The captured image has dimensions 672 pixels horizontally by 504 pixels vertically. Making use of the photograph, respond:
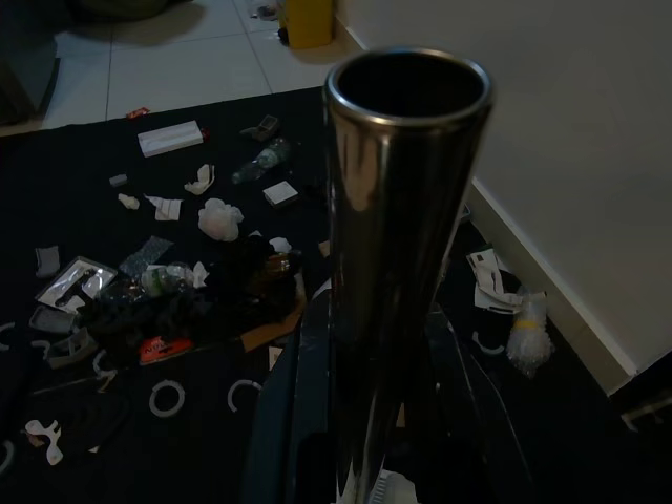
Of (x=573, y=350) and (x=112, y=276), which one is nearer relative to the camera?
(x=573, y=350)

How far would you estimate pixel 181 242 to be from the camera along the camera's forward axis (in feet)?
3.244

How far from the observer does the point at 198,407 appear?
738 millimetres

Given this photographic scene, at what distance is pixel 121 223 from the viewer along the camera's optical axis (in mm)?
1028

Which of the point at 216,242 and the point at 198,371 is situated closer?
the point at 198,371

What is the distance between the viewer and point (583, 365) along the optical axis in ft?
2.530

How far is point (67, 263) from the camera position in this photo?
948mm

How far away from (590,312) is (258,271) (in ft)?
1.988

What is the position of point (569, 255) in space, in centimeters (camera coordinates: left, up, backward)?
(-42.2, -0.9, -76.9)

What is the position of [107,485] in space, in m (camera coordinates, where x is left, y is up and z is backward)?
(0.363, -0.370, -0.662)

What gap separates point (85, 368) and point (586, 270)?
0.925 meters

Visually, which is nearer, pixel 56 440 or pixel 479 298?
pixel 56 440

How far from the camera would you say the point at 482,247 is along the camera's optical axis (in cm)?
95.6

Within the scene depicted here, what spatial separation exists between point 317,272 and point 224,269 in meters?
0.221

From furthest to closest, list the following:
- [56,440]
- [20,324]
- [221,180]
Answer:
1. [221,180]
2. [20,324]
3. [56,440]

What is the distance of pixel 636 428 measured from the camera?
2.310 feet

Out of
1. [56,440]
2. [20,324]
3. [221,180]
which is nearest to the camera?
[56,440]

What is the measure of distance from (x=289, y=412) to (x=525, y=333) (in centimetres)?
79.8

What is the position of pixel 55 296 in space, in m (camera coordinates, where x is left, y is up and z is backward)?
(0.587, -0.096, -0.873)

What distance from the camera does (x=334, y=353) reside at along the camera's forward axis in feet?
0.247

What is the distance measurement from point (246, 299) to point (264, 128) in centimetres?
62.1

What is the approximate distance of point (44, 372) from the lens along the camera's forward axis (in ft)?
2.563

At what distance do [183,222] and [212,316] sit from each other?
0.304 meters
